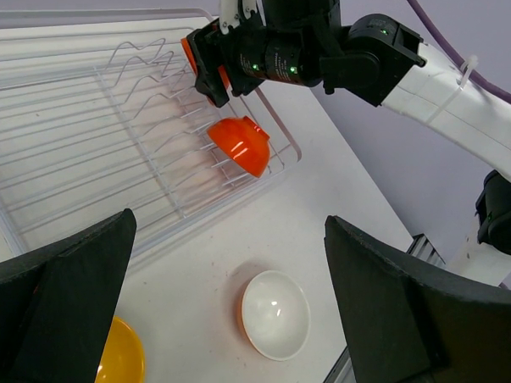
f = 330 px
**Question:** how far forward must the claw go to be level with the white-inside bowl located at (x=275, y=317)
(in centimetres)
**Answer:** Approx. 8.1 cm.

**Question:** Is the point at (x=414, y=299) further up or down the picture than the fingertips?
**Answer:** Down.

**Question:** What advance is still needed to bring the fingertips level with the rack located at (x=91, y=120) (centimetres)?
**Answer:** 29.5 cm forward.

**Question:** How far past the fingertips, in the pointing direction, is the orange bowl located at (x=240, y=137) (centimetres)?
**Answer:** 27.7 cm.

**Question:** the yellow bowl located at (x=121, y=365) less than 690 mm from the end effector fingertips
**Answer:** yes

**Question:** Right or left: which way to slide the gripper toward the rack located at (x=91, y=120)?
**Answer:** left

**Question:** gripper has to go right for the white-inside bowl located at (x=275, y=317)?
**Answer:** yes

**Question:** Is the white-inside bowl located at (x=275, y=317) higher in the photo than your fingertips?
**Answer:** No.

